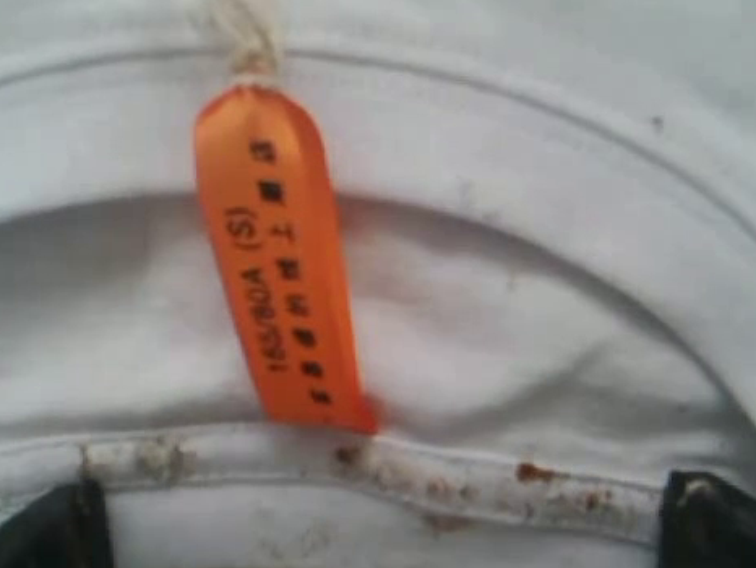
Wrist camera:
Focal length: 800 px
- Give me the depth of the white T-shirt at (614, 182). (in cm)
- Around 11 cm
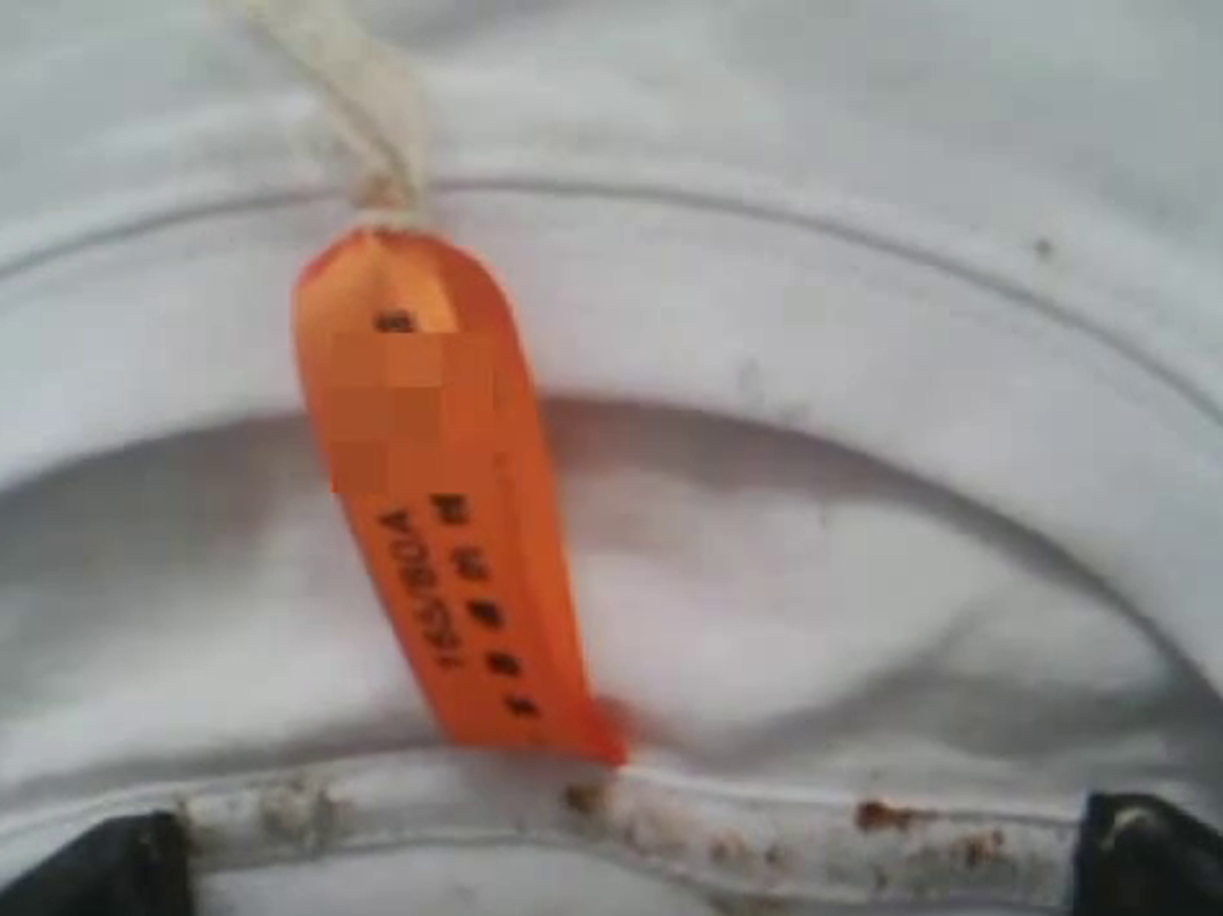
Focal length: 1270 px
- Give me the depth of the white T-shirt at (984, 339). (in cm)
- Around 11 cm
